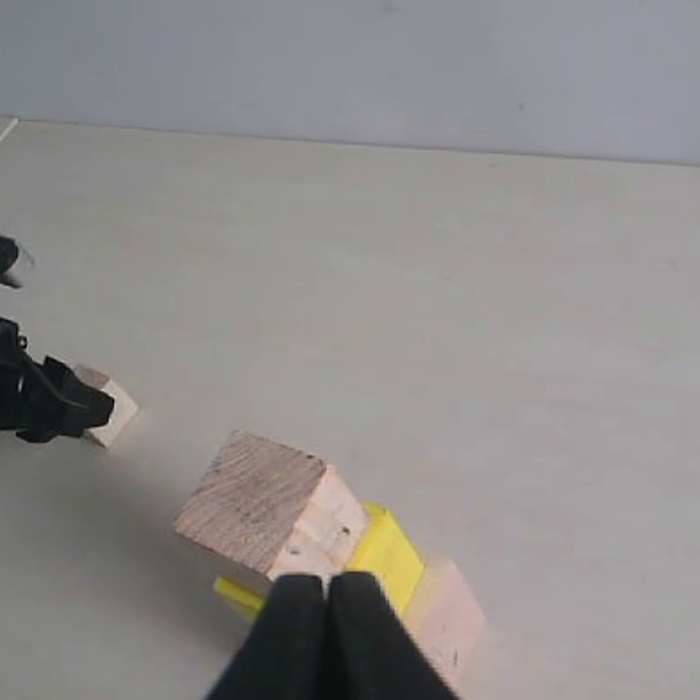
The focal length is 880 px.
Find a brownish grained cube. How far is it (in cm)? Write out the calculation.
Location: (272, 508)
Edges: (206, 474), (346, 561)
Size in pixels = sqrt((346 - 206)^2 + (561 - 474)^2) = 165 px
Physical size ≈ 6.7 cm
Distance = focal length * physical size / size in pixels = 880 * 6.7 / 165 = 35.7 cm
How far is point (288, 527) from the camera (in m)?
0.33
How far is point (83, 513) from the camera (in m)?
0.63
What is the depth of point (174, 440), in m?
0.64
